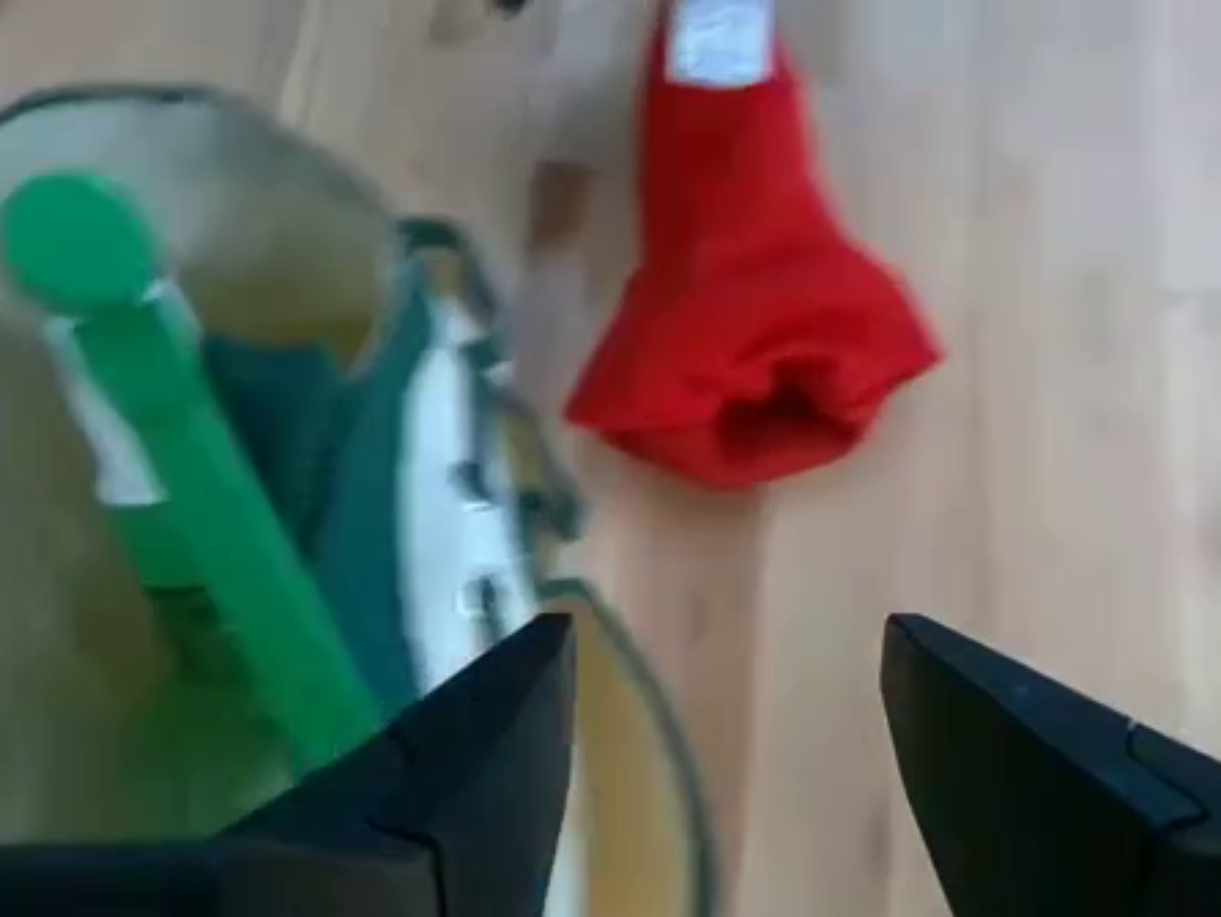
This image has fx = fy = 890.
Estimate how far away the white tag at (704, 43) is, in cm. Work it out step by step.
Actual span ≈ 2.8 cm
Endpoints: (669, 43), (770, 43)
Apparent span = 770 − 669 = 101 px
Distance = focal length × actual span ÷ apparent span = 890 × 2.8 ÷ 101 = 24.7 cm
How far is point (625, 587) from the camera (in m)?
0.268
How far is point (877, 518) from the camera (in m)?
0.281
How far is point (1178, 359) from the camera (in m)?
0.306
